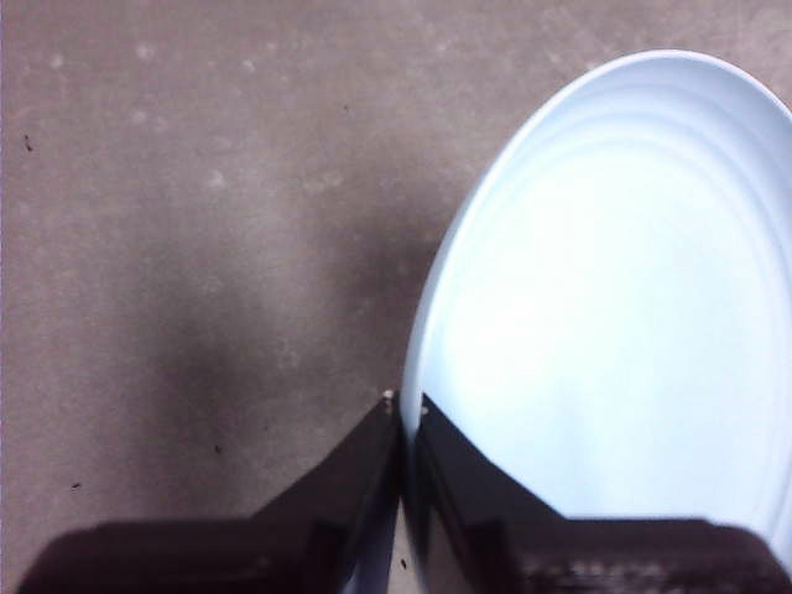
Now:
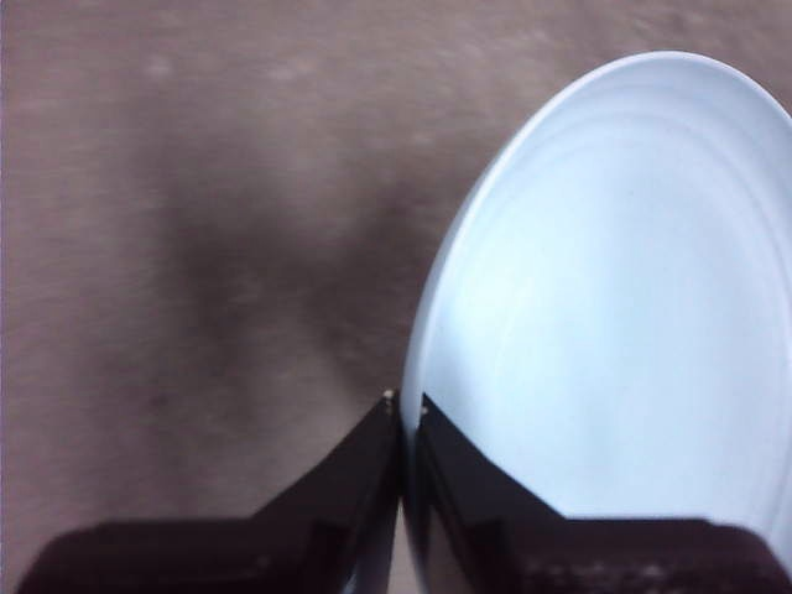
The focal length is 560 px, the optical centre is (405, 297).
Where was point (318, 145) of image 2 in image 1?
[351, 243]
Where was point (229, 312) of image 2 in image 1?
[277, 378]
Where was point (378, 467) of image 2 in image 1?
on the gripper
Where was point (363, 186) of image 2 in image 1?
[387, 276]
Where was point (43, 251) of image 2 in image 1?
[125, 325]
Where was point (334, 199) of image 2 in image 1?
[364, 286]
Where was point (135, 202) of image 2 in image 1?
[202, 286]
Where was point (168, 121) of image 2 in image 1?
[230, 223]
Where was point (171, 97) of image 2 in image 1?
[233, 203]
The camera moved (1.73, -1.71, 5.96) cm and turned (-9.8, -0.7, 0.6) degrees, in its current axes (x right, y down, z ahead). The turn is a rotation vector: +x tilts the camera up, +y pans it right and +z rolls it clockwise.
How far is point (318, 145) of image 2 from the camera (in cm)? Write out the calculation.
Match in image 1: (351, 243)
Lens distortion: small
With the camera's turn undone = (351, 243) rotated by (9.8, 0.7, -0.6) degrees = (355, 144)
Parallax in x = 355 − 318 = 37 px
Pixels from centre = 355 − 405 = -50 px
Depth = (focal length × move right − pixels from centre × move ahead) ÷ parallax = (560 × 1.73 − (-50) × 5.96) ÷ 37 = (968.8 − (-298)) ÷ 37 = 1266.8 ÷ 37 = 34.2 cm
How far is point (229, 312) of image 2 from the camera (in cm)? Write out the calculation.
Match in image 1: (277, 378)
Lens distortion: small
With the camera's turn undone = (277, 378) rotated by (9.8, 0.7, -0.6) degrees = (286, 283)
Parallax in x = 286 − 229 = 57 px
Pixels from centre = 286 − 405 = -119 px
Depth = (focal length × move right − pixels from centre × move ahead) ÷ parallax = (560 × 1.73 − (-119) × 5.96) ÷ 57 = (968.8 − (-709.24)) ÷ 57 = 1678.04 ÷ 57 = 29.4 cm
